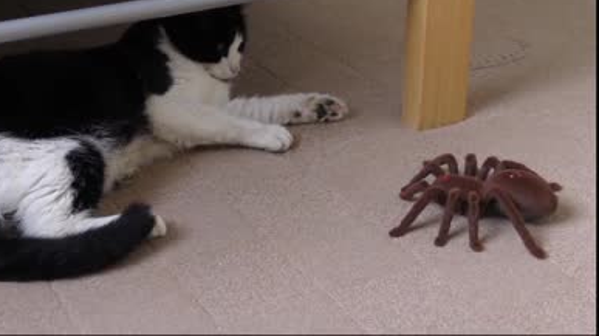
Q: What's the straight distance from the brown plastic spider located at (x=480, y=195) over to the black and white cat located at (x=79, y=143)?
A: The distance is about 45 cm.
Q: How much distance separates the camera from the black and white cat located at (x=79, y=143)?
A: The depth is 165 cm.
